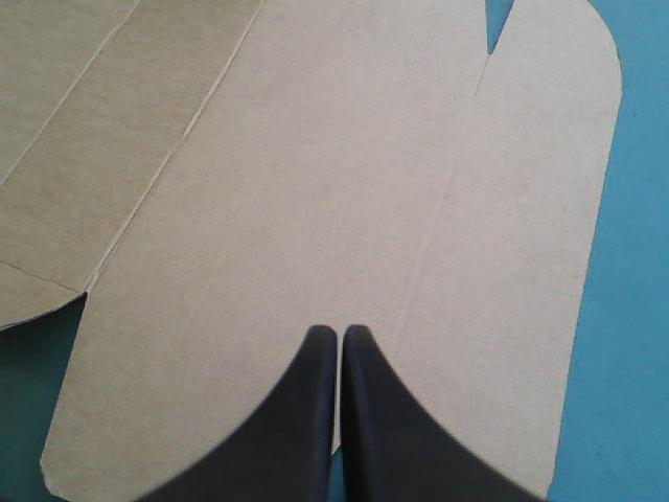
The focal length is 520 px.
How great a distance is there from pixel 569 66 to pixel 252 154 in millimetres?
252

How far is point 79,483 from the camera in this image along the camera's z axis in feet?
0.907

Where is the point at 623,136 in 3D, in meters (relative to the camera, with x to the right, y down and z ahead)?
(0.209, -0.065, 0.376)

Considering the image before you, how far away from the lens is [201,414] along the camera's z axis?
29.2 cm

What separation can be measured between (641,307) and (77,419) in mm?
340

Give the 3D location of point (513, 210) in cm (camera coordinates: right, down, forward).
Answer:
(12.1, -1.1, 34.9)

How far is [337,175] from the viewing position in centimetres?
35.7

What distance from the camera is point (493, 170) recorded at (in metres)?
0.361

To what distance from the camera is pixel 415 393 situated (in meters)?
0.299

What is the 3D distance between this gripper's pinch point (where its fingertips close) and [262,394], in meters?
0.190

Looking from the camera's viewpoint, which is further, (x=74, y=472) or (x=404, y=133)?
(x=404, y=133)

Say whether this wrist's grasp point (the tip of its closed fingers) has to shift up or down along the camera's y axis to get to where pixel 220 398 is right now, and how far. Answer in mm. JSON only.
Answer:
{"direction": "down", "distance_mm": 66}

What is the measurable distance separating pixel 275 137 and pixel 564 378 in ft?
0.794

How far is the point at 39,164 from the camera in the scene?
1.162 ft

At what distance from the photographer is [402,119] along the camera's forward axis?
1.241 ft

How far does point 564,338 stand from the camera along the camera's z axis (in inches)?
12.38

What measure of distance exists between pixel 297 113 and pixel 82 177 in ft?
0.505

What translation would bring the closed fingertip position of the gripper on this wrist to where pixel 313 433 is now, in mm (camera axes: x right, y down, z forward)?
(-4, -2, -47)

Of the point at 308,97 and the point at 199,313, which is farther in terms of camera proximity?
the point at 308,97

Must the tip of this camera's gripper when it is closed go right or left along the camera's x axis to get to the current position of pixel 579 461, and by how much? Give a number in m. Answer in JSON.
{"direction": "right", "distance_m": 0.135}

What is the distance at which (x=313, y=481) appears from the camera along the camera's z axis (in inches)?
2.47

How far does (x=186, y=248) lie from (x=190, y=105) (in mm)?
113

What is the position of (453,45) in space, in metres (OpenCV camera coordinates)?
(0.094, -0.142, 0.407)

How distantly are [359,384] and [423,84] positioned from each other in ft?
1.100

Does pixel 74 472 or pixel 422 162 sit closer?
pixel 74 472
